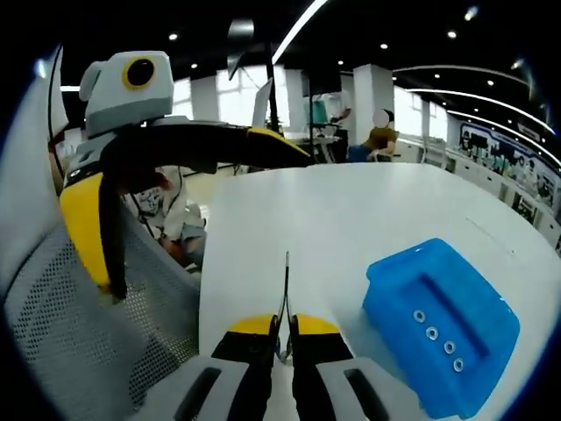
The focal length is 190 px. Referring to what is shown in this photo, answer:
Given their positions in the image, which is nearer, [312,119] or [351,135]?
[312,119]

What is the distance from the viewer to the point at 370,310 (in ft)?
0.494

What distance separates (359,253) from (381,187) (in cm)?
31.6

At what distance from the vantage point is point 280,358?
12.9 cm

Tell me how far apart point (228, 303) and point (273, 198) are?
0.926 ft

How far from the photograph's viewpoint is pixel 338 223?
1.022 feet

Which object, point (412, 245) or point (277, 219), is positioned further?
point (277, 219)

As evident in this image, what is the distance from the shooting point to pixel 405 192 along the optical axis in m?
0.426

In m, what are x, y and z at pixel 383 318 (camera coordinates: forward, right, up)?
(0.129, 0.087, -0.082)

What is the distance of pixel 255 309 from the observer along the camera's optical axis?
0.177m

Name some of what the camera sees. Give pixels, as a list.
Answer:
- mesh chair [80,343]
- container [456,299]

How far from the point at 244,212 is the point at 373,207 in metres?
0.269

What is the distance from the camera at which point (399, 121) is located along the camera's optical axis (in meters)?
3.738

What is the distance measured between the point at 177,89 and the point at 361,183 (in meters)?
4.690

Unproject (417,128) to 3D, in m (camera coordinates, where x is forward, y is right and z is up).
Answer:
(3.885, 4.019, 2.870)

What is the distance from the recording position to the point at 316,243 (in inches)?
10.52

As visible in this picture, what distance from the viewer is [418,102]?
3.483 metres
